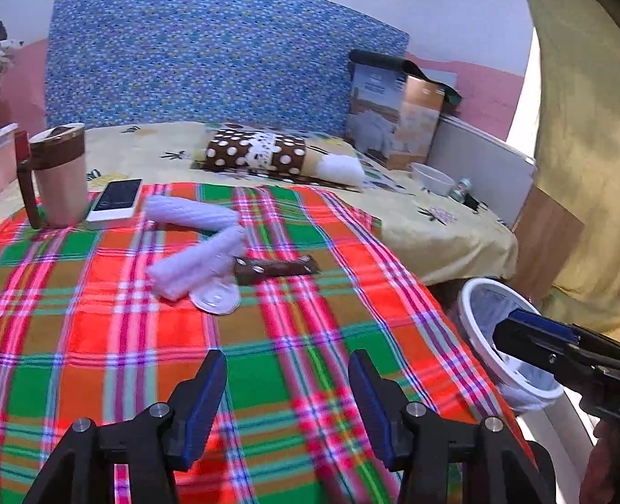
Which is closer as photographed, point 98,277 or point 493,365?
point 98,277

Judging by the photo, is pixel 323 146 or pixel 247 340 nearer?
pixel 247 340

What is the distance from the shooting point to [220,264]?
0.256m

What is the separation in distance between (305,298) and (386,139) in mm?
1182

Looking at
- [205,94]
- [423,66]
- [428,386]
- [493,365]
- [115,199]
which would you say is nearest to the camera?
[428,386]

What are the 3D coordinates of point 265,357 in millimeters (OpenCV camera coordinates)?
(-35, 82, 205)

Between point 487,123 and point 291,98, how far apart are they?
1.008 meters

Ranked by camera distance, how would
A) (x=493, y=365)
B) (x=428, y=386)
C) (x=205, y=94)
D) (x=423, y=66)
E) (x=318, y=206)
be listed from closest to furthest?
(x=428, y=386) < (x=493, y=365) < (x=318, y=206) < (x=205, y=94) < (x=423, y=66)

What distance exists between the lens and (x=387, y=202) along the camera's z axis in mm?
842

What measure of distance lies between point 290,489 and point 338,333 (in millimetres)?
144

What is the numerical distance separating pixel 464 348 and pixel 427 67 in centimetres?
175.0

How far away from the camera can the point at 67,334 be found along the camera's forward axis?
0.159 meters

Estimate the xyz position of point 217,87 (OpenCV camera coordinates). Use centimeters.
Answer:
(-42.6, -81.5, 113.3)

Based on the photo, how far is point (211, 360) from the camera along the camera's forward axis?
0.328 ft

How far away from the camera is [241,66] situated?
111.3 centimetres

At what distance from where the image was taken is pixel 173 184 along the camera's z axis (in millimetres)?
416

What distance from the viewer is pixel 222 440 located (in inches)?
5.54

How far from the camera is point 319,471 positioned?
0.136 m

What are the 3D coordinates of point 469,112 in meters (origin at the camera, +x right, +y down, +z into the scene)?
(0.843, -0.755, 1.166)

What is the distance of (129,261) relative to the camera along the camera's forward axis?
249 mm

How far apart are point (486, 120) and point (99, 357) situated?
1.594 meters

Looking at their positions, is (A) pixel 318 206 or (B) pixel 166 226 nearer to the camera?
(B) pixel 166 226

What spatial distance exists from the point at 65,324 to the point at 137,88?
1.297 metres
